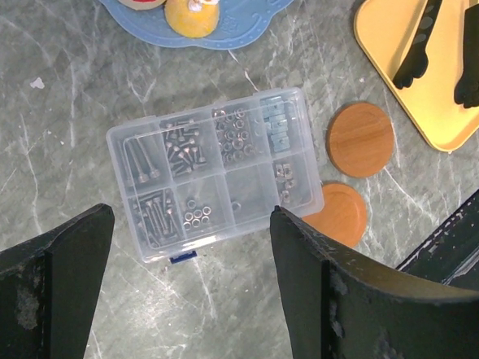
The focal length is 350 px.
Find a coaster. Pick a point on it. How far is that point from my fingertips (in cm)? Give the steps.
Where the fingertips would meet: pixel (189, 211), depth ~ 14.9 cm
Coaster: pixel (359, 133), depth ~ 42.0 cm
Ahead = object depth - fingertip depth = 42.0 - 14.9 = 27.1 cm
Right of the fingertips ~ 19.2 cm
Down from the fingertips ~ -6.2 cm
Total distance = sqrt(ahead**2 + right**2 + down**2) = sqrt(27.1**2 + 19.2**2 + (-6.2)**2) = 33.8 cm
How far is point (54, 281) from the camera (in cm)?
9.2
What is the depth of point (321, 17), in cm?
40.6
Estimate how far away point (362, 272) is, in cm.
7.9
